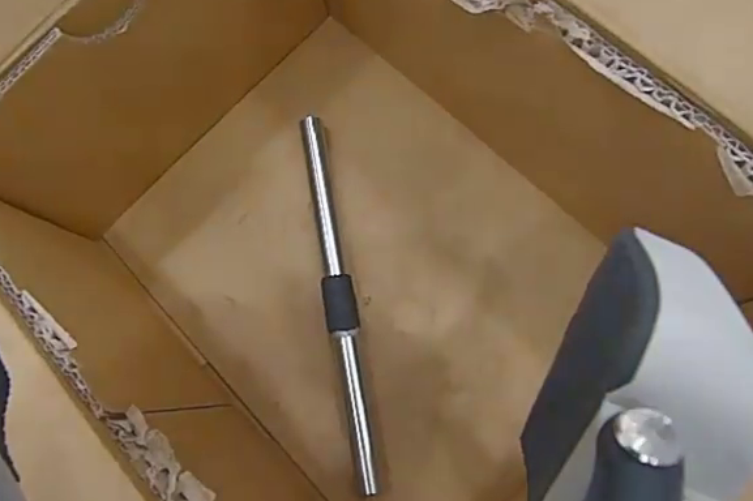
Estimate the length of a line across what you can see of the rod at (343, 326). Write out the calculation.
Real span ≈ 22.8 cm
Endpoints: (313, 114), (368, 495)
Span in pixels = √((368 − 313)² + (495 − 114)²) = 385 px
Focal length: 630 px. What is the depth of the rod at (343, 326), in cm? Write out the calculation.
Distance = focal length × real span / span in pixels = 630 × 22.8 / 385 = 37.3 cm
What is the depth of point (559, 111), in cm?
28.5
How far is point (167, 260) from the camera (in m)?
0.414
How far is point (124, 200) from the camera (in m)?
0.416
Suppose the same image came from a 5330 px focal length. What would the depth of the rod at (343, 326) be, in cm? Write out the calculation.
Distance = focal length × real span / span in pixels = 5330 × 22.8 / 385 = 315.6 cm
